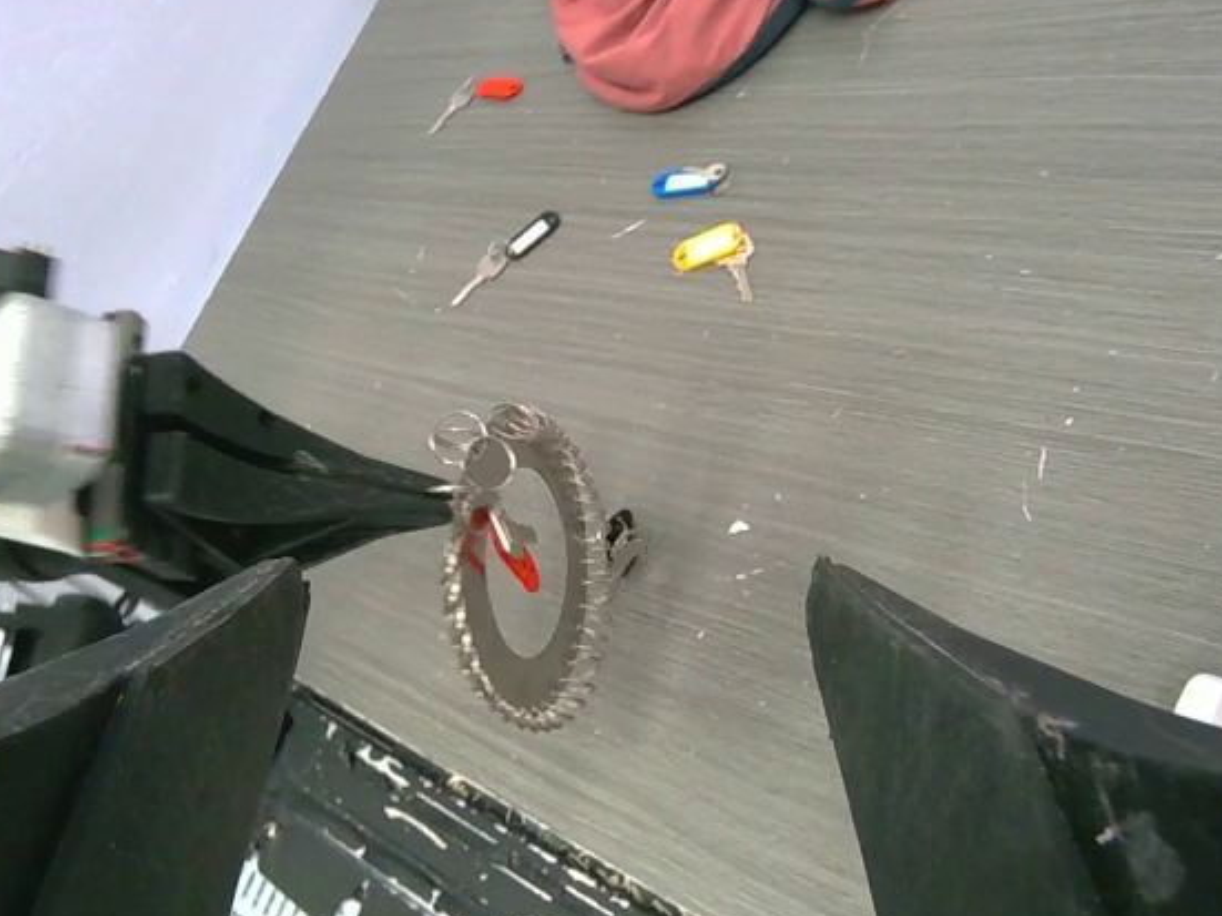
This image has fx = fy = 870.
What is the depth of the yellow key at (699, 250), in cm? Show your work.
True size: about 5.0 cm
Opposite edges: (672, 262), (745, 233)
Apparent size = sqrt((745 - 672)^2 + (262 - 233)^2) = 79 px
Distance from the camera = focal length * true size / apparent size = 870 * 5.0 / 79 = 55.1 cm
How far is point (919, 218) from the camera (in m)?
0.504
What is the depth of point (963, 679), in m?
0.093
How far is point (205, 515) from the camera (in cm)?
25.7
